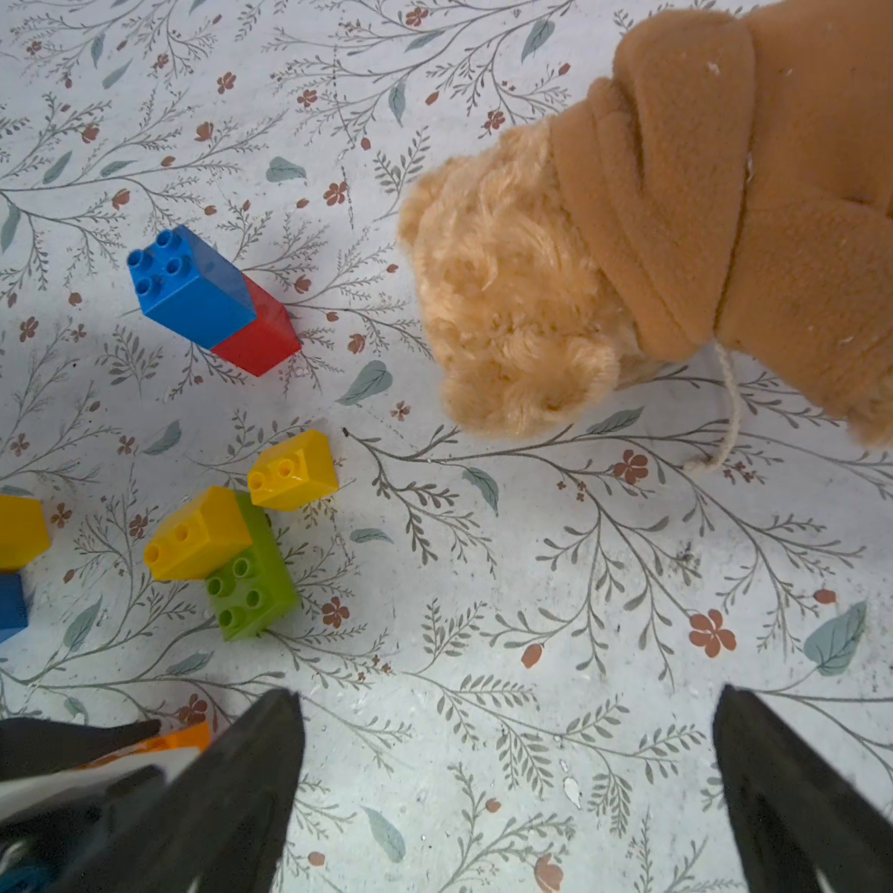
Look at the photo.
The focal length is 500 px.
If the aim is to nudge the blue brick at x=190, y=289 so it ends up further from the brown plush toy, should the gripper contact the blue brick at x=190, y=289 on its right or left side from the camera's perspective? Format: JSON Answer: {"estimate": "right"}
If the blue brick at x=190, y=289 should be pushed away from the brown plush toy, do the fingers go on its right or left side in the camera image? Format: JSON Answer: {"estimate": "right"}
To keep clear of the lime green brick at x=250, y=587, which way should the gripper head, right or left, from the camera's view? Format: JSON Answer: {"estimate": "right"}
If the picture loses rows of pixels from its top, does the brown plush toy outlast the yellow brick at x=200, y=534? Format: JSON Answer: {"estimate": "no"}
